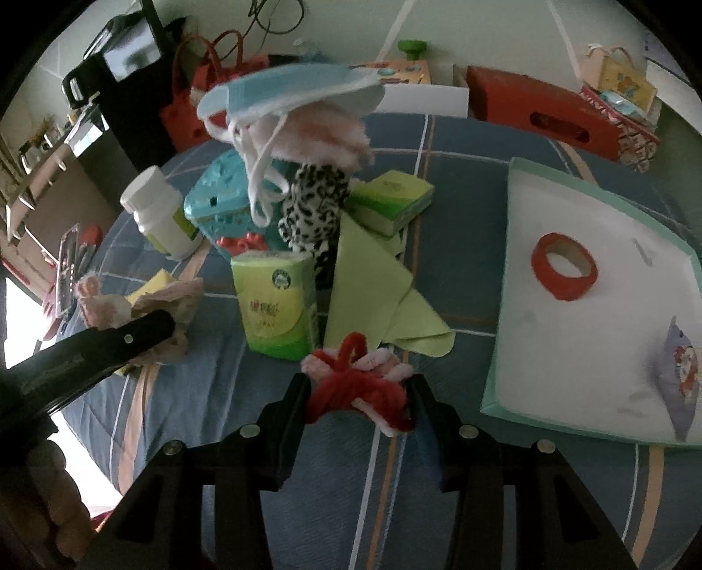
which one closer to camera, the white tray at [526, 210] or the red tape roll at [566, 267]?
the red tape roll
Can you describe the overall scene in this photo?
A black two-jawed gripper reaches over a cluttered table covered with a blue cloth that has white and tan lines. Assorted household items are piled in the middle, with a shallow tray to the right. More bags and boxes sit towards the back of the room.
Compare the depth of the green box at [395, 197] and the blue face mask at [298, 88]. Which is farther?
the green box
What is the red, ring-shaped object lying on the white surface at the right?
It looks like a roll of red tape.
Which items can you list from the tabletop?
Face mask, white bottle, green packs, green cloth, teal basket, red fuzzy item, tape roll, tray, lilac packet
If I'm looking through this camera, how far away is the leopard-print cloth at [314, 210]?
14.0 centimetres
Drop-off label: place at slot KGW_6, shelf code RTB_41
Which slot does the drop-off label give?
Slot KGW_6
